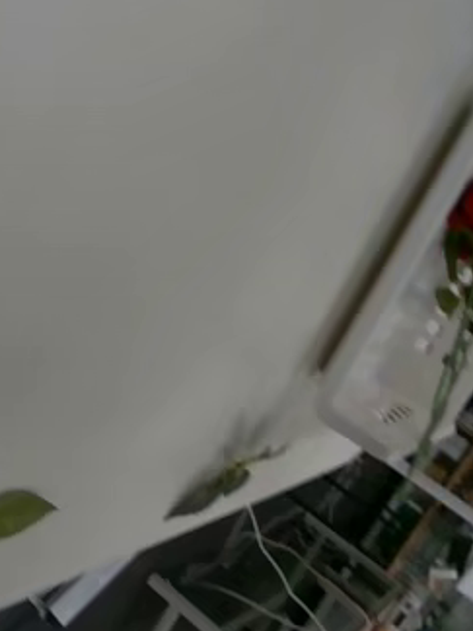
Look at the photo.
Say the depth of pixel [291, 289].
=> 0.65 m
Say the depth of pixel [298, 589].
=> 4.48 m
Say the depth of pixel [436, 125].
=> 0.71 m
Say the depth of pixel [345, 289].
=> 0.75 m
Say the depth of pixel [438, 559].
=> 2.97 m
Say the depth of pixel [80, 622].
=> 2.56 m
How far apart, point to point, are pixel [80, 622] and pixel [438, 559]?
=> 1.43 m
So how far away from us is pixel [261, 575] in this picture?
=> 3.88 m
